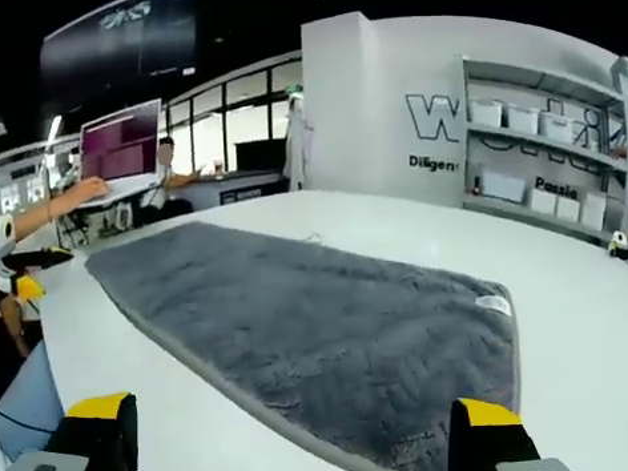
Which is farther from the spot the photo was taken from, pixel (434, 430) or pixel (222, 192)? Reply in plain English. Farther: pixel (222, 192)
Pixel (292, 100) is how far from the camera? Reply in plain English. It's roughly 9.2 ft from the lens.
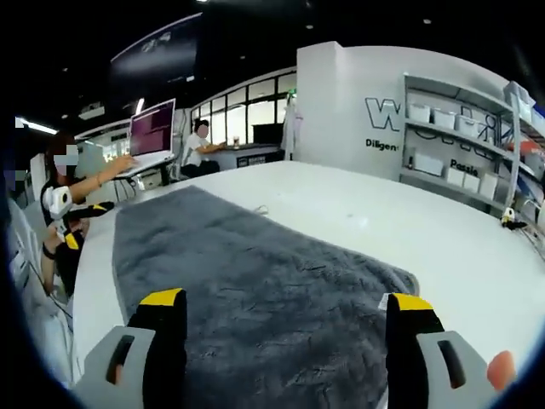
Which is farther from the spot the photo was taken from, pixel (434, 211) or pixel (356, 123)? Reply in plain English. Farther: pixel (356, 123)
Pixel (284, 69) is how far from the camera? Reply in plain English. It's roughly 10.0 ft from the lens.
